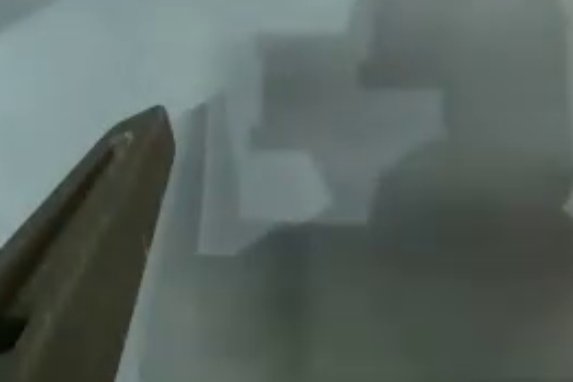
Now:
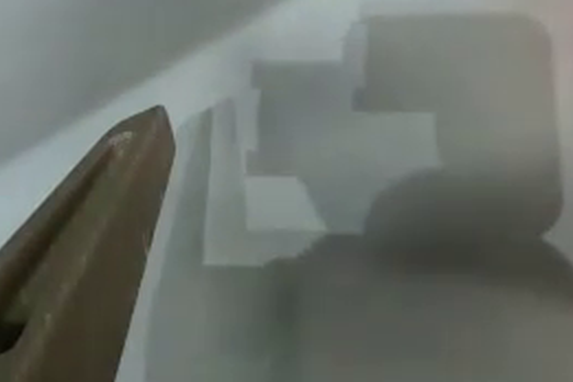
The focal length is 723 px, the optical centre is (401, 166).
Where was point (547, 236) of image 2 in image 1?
[558, 212]
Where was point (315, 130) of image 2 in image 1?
[320, 104]
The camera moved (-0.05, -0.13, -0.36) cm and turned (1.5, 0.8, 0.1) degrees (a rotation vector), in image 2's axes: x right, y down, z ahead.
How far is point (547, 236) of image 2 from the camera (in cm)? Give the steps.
In image 1: (558, 212)
Lens distortion: small
With the camera's turn undone = (558, 212) rotated by (-1.5, -0.8, -0.1) degrees = (548, 231)
Disparity in y = 231 - 236 = -5 px, too small to triangulate
Depth by eye: about 14.2 cm
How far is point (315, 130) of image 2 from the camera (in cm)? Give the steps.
In image 1: (320, 104)
Lens distortion: small
With the camera's turn undone = (320, 104) rotated by (-1.5, -0.8, -0.1) degrees = (310, 123)
Disparity in y = 123 - 130 = -7 px, too small to triangulate
Depth by eye: about 15.6 cm
